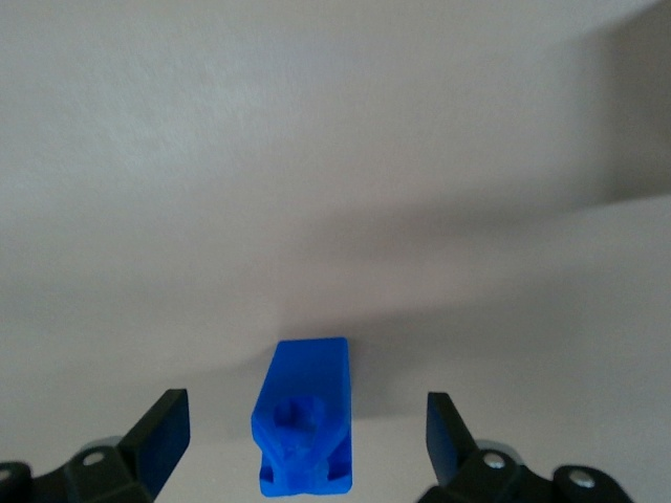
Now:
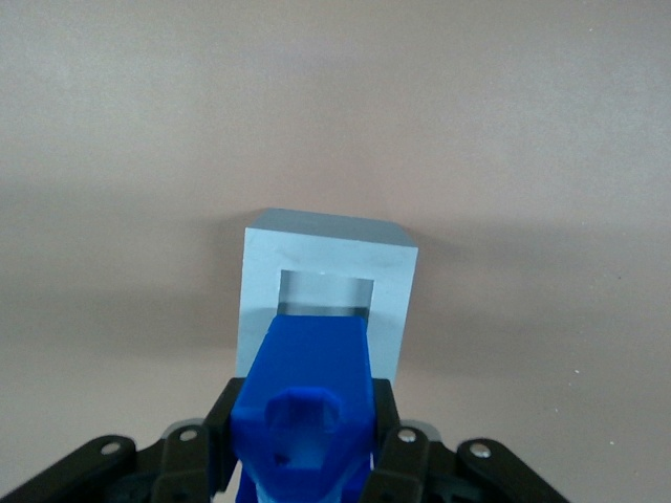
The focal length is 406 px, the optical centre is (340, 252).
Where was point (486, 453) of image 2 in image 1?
on the gripper
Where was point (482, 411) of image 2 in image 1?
out of view
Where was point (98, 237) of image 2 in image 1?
[469, 91]
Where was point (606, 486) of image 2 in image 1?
out of view
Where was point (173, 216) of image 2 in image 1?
[559, 36]
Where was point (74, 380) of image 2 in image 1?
[456, 288]
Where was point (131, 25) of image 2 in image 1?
out of view
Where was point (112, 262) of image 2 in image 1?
[489, 120]
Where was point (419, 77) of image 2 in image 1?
out of view
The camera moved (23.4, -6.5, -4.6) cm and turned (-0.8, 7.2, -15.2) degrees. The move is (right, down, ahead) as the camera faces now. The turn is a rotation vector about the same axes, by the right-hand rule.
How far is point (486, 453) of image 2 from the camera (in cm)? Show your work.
Match in image 1: it moves with the camera, so can't triangulate
Estimated depth ≈ 9.7 cm
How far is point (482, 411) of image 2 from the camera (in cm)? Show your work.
Match in image 1: out of view, so can't triangulate
Estimated depth ≈ 32.6 cm
